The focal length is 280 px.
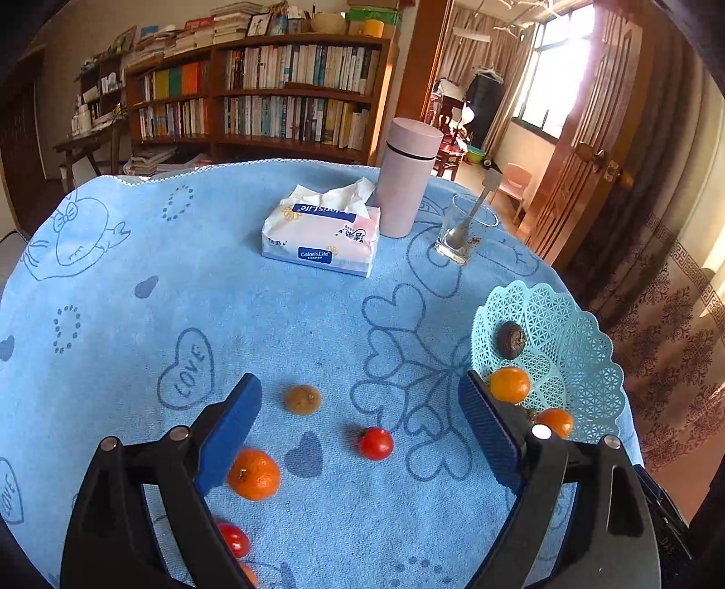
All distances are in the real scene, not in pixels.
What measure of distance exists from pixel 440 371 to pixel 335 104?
3.773 feet

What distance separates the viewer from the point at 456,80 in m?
3.466

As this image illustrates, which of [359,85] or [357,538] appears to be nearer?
[357,538]

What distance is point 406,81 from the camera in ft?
3.157

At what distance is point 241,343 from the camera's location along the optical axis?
239 mm

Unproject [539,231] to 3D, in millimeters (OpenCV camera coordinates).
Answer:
(798, -297, 1025)

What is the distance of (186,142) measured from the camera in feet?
4.234

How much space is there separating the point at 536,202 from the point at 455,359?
152.7 cm

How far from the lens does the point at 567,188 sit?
0.747 metres

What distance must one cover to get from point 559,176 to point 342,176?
1176 mm

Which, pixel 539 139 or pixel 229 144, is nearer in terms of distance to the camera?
pixel 229 144

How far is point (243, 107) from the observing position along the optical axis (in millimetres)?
1033

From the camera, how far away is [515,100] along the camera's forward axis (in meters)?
2.927

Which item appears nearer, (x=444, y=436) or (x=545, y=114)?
(x=444, y=436)

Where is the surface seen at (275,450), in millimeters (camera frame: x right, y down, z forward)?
(-65, 118, 186)

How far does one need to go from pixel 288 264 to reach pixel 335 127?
101.4 cm

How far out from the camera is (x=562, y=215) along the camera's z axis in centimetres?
73.4
